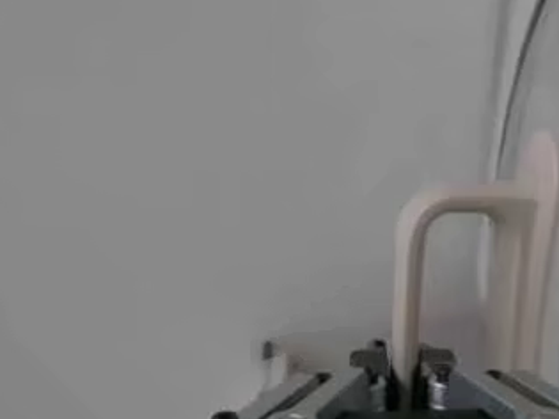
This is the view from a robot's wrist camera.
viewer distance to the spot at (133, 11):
504 mm
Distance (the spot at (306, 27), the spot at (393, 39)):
75 mm
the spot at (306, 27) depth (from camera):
499 mm
